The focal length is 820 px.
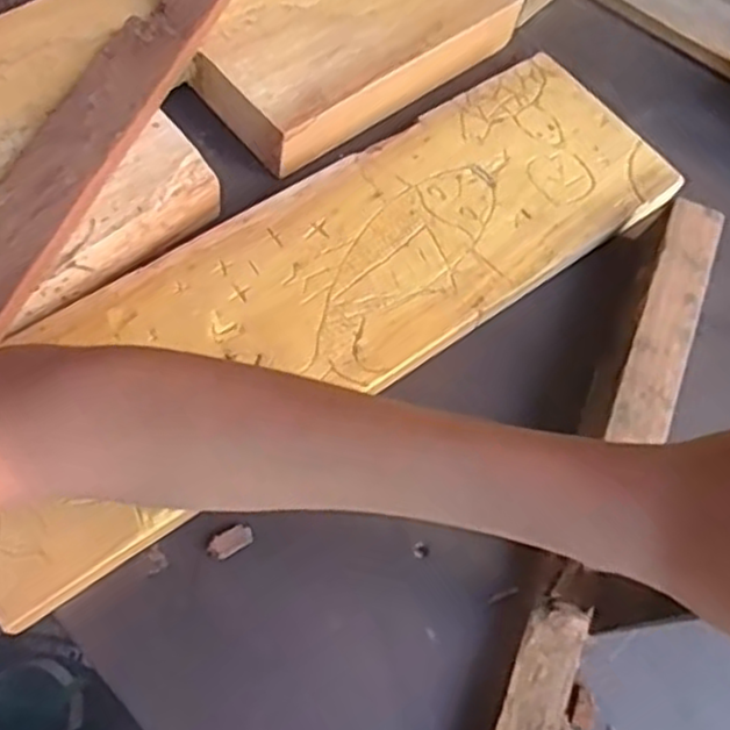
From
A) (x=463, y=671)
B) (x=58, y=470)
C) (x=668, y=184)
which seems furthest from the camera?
(x=668, y=184)

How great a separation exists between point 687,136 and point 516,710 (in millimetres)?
342

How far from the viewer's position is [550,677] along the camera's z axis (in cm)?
34.6

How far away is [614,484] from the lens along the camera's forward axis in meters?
0.228

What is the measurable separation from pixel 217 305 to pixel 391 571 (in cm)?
14.4

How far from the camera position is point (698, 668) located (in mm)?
378

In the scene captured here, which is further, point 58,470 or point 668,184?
point 668,184

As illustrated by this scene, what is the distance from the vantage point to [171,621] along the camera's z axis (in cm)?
34.9

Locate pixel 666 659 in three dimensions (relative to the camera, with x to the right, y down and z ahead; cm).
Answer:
(12.4, 12.3, 37.9)

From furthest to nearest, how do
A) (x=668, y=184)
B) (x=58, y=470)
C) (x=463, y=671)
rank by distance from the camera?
(x=668, y=184), (x=463, y=671), (x=58, y=470)

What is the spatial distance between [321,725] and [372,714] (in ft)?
0.069

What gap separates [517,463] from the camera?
238 mm

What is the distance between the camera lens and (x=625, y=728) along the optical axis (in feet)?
1.192

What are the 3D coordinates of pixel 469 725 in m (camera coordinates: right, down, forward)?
(0.038, 0.143, 0.349)

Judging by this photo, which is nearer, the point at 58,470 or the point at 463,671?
the point at 58,470

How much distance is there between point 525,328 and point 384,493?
212mm

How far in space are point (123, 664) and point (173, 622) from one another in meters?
0.026

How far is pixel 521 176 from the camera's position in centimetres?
45.0

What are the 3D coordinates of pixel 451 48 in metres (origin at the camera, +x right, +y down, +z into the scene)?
(0.047, -0.183, 0.469)

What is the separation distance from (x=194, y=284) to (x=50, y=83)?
139mm

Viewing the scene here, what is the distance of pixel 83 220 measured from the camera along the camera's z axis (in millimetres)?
372

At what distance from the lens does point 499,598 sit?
373 mm
